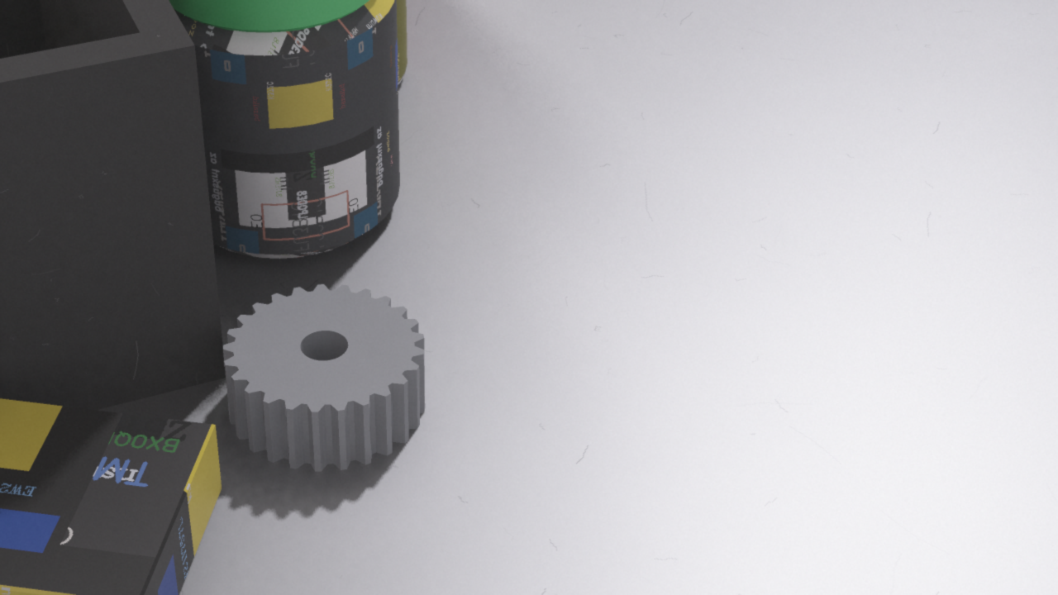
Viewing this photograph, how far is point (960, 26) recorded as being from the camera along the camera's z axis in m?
0.792

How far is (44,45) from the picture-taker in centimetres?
72.6

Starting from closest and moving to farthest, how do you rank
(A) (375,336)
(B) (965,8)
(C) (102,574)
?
(C) (102,574) → (A) (375,336) → (B) (965,8)

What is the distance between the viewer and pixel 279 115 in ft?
2.018

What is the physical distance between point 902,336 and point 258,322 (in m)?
0.208

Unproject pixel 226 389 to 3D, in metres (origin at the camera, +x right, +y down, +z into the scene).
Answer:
(-0.091, 0.028, 0.584)

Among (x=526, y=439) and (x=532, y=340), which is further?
(x=532, y=340)

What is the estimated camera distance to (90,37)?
24.52 inches

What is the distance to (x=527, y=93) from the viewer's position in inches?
29.27

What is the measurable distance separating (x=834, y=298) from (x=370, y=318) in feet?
0.523

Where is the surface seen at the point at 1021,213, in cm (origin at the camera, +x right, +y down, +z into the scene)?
(17.5, -3.0, 68.9)

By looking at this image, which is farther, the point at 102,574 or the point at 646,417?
the point at 646,417

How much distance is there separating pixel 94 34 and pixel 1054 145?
35.2cm

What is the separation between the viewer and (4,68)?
522 mm

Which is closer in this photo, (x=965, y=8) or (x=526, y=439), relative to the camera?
(x=526, y=439)

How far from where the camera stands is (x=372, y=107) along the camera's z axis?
63.4 cm

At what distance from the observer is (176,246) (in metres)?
0.570

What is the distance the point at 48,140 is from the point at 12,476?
93mm

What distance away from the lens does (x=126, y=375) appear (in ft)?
1.938

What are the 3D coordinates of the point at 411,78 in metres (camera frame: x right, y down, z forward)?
(-0.046, -0.085, 0.750)

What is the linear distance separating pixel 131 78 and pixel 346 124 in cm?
10.9

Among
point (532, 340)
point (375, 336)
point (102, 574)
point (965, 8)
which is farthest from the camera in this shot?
point (965, 8)

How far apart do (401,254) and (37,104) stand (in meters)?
0.167
